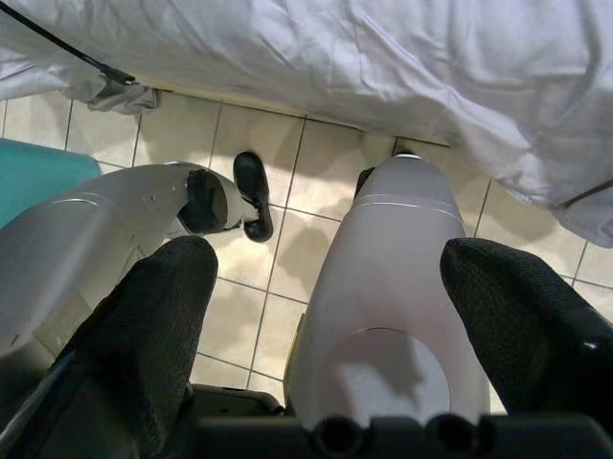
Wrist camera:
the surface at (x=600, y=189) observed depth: 38.6cm
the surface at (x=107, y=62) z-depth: 45.6cm
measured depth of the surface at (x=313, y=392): 14.1cm
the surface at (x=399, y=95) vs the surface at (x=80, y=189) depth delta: 5.0cm
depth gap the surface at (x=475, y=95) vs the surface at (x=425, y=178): 5.9cm
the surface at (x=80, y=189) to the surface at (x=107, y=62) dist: 24.0cm
